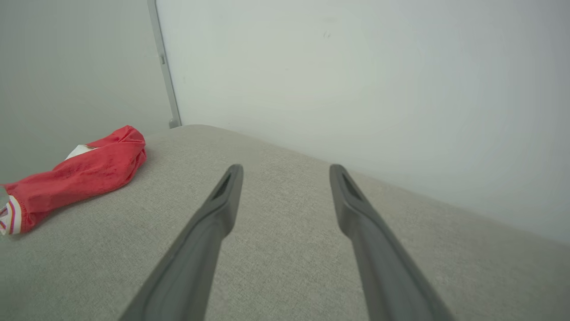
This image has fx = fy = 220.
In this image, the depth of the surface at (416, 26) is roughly 0.419 metres.
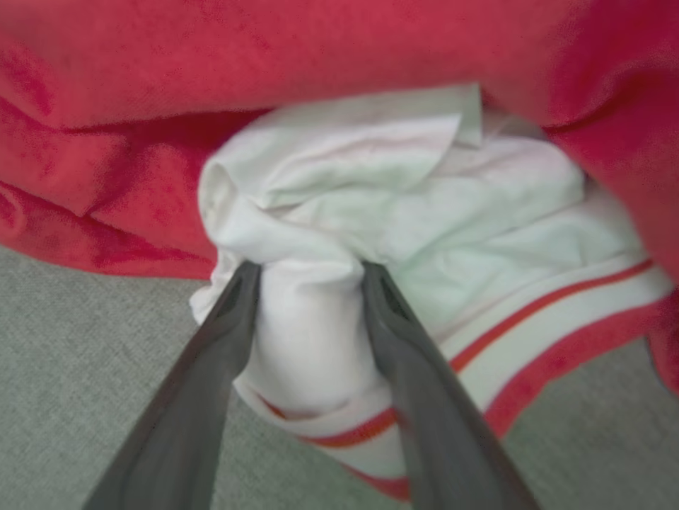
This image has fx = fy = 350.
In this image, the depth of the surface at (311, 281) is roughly 0.090 metres.
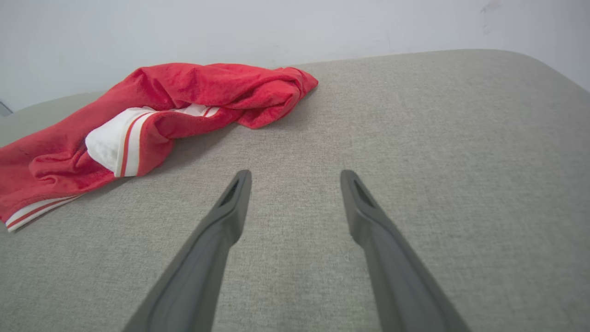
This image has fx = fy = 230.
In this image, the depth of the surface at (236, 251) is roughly 0.164 metres.
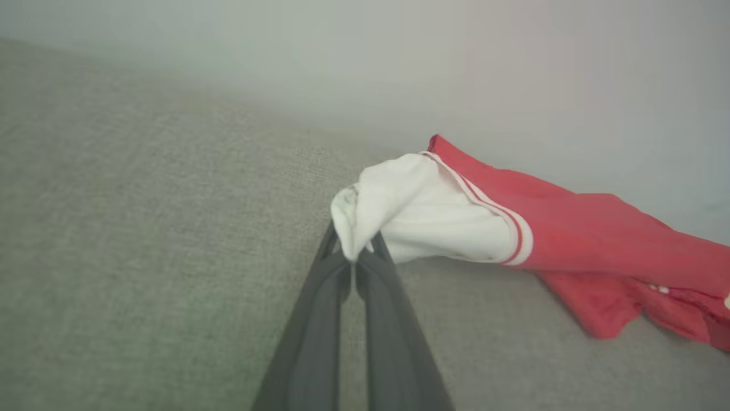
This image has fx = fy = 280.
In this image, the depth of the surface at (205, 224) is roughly 0.141 metres.
